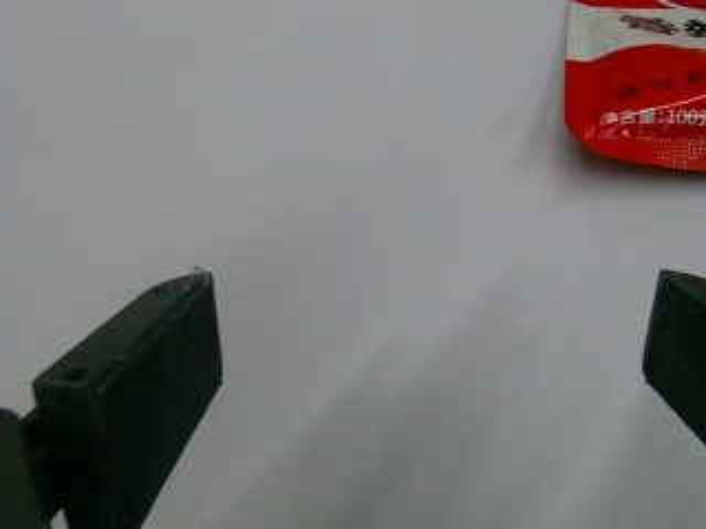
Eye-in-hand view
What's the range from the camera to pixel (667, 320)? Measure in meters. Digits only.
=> 0.085
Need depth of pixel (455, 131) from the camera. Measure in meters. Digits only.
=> 0.198
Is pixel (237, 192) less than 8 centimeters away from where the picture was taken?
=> No.
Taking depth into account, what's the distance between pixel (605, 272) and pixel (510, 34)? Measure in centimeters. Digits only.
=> 13.9
